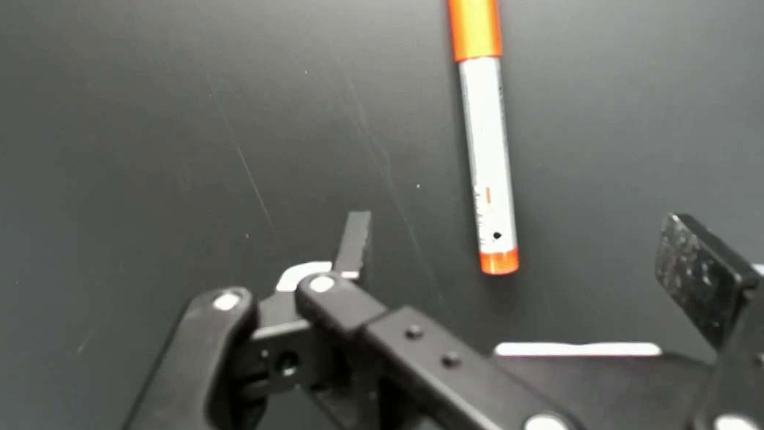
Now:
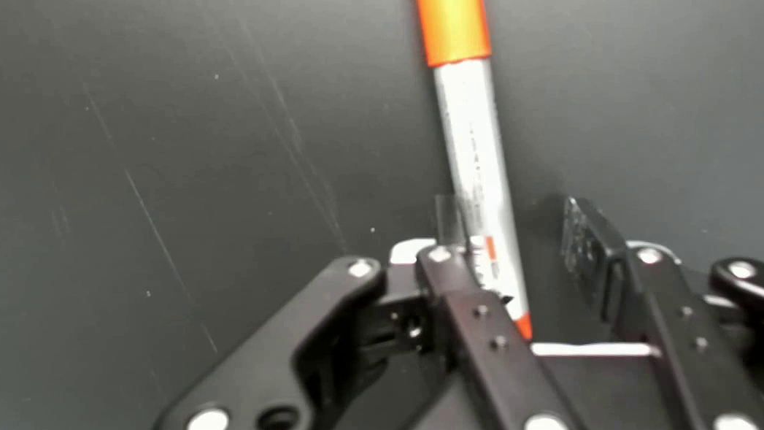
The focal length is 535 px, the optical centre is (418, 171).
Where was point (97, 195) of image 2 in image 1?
[213, 160]
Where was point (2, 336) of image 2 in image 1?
[133, 270]
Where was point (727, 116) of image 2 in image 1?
[678, 101]
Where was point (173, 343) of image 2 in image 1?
[263, 275]
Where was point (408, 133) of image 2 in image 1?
[445, 114]
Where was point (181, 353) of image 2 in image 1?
[269, 283]
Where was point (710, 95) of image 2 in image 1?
[665, 85]
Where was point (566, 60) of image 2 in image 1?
[560, 60]
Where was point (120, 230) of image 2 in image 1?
[228, 187]
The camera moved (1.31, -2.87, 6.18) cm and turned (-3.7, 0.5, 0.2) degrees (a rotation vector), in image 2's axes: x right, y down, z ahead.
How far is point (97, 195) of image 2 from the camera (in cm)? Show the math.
In image 1: (213, 160)
Lens distortion: small
With the camera's turn undone = (213, 160) rotated by (3.7, -0.5, -0.2) degrees = (207, 126)
Shift in x = 207 − 97 = 110 px
Pixels from centre = 207 − 418 = -211 px
Depth = (focal length × move right − pixels from centre × move ahead) / shift = (535 × 1.31 − (-211) × 6.18) / 110 = (700.85 − (-1303.98)) / 110 = 2004.83 / 110 = 18.2 cm
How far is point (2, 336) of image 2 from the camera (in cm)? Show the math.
In image 1: (133, 270)
Lens distortion: small
With the camera's turn undone = (133, 270) rotated by (3.7, -0.5, -0.2) degrees = (130, 236)
Shift in x = 130 − 2 = 128 px
Pixels from centre = 130 − 418 = -288 px
Depth = (focal length × move right − pixels from centre × move ahead) / shift = (535 × 1.31 − (-288) × 6.18) / 128 = (700.85 − (-1779.84)) / 128 = 2480.69 / 128 = 19.4 cm
